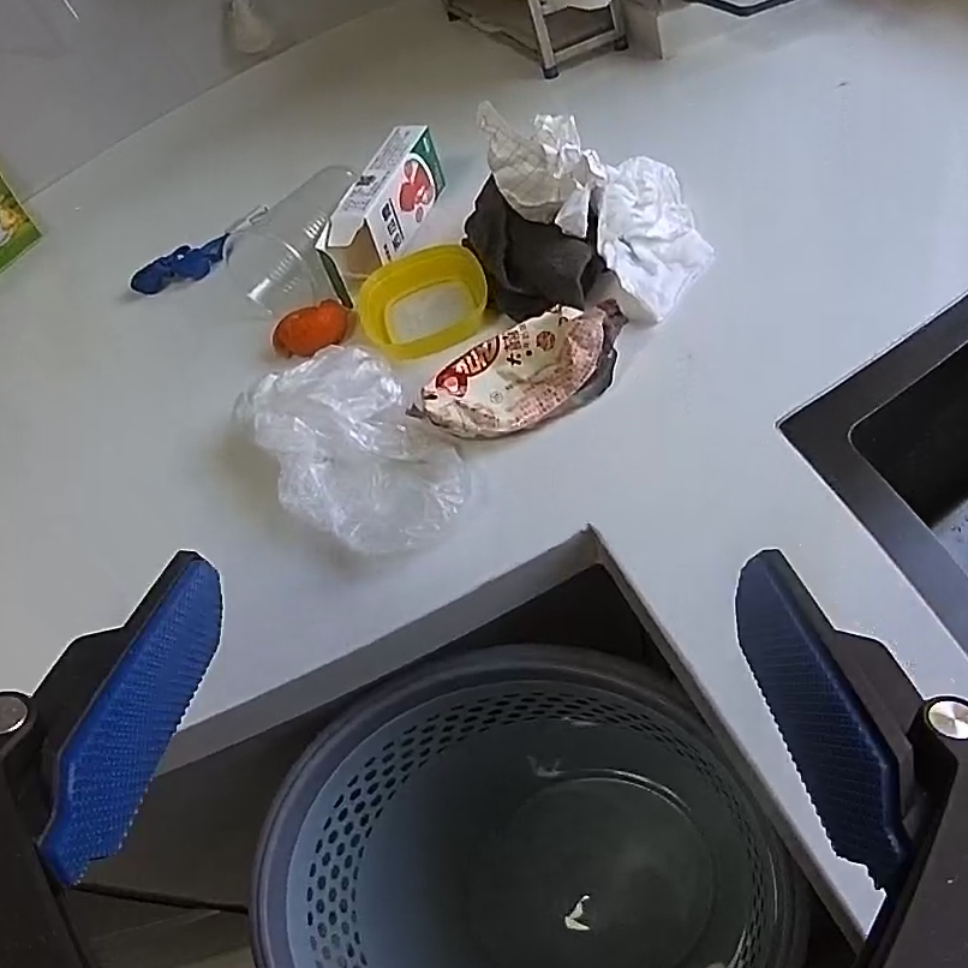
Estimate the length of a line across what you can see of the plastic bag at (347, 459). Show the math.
Real size ≈ 7.5 cm
Edges: (287, 509), (405, 411)
Size in pixels = √((405 - 287)² + (509 - 411)²) = 153 px
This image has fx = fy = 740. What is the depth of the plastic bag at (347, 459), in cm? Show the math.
Depth = focal length × real size / size in pixels = 740 × 7.5 / 153 = 36.3 cm
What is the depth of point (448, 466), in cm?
33.9
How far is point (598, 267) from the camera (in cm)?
38.3
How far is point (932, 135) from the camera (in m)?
0.412
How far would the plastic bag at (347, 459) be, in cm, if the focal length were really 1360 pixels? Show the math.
Depth = focal length × real size / size in pixels = 1360 × 7.5 / 153 = 66.7 cm
